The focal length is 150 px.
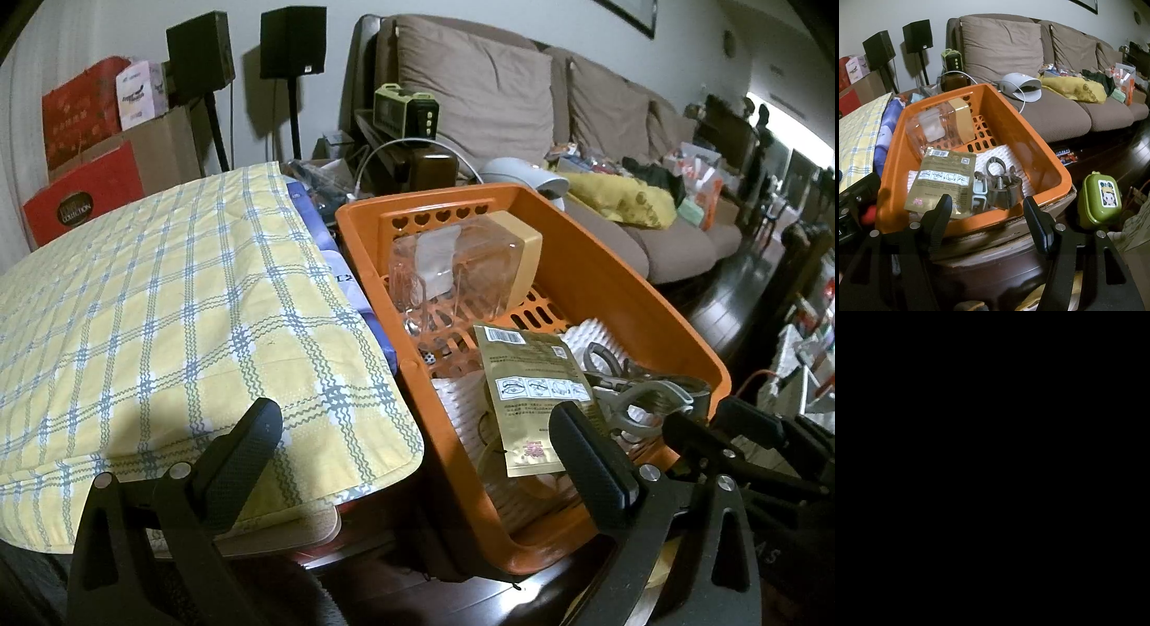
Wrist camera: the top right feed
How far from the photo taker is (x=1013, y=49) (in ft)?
2.37

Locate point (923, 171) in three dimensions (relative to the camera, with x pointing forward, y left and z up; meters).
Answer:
(0.201, 0.106, -0.023)

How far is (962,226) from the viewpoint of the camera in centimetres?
12.3

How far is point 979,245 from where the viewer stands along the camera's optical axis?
0.17m

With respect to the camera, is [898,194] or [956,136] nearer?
[898,194]

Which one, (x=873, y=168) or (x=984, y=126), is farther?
(x=984, y=126)

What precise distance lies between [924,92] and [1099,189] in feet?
3.17

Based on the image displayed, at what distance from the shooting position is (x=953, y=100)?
27.7 centimetres

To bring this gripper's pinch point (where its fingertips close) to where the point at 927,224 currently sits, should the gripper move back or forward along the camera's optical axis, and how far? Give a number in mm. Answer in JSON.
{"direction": "back", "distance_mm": 56}

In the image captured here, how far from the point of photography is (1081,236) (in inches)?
2.53

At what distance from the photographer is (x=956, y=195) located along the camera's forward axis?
18.4 cm

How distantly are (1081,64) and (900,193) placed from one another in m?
1.34

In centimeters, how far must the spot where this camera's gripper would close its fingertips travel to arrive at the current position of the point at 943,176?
9.9

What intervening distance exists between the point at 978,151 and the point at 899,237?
245 millimetres

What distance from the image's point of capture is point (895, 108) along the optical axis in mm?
307

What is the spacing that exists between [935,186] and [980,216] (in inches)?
3.53

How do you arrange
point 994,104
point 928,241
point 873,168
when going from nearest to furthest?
point 928,241
point 873,168
point 994,104

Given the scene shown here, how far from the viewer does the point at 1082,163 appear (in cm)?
87.0

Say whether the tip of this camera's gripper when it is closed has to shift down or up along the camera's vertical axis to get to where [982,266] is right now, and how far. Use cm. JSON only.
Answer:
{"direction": "down", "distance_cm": 43.8}

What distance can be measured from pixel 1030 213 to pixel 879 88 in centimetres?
105.3

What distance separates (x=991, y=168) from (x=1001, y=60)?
744mm

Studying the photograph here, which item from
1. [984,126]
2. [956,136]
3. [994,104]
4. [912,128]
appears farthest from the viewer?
[984,126]

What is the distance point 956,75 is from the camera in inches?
16.39

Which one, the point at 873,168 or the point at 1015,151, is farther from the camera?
the point at 1015,151

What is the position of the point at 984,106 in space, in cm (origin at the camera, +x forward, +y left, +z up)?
(38.2, 2.7, 13.1)

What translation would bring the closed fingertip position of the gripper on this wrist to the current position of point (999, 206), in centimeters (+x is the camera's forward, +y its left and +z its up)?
(0.0, -1.0, -0.7)

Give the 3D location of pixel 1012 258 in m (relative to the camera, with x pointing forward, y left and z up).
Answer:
(0.525, -0.084, -0.446)
